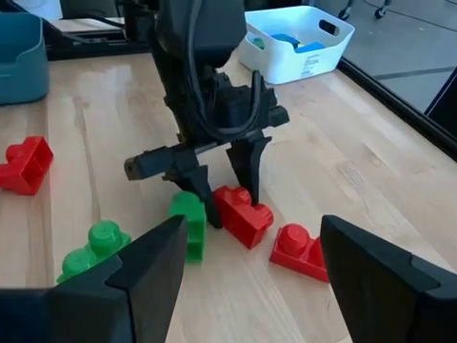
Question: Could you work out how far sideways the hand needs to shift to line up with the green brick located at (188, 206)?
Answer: left 45 millimetres

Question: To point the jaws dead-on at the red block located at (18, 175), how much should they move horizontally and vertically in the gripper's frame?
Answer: left 220 millimetres, down 55 millimetres

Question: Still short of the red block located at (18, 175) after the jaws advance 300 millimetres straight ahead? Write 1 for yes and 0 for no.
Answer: 0

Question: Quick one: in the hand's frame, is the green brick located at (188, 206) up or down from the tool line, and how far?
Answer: down 72 millimetres

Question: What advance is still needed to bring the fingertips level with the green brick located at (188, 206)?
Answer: 160 millimetres

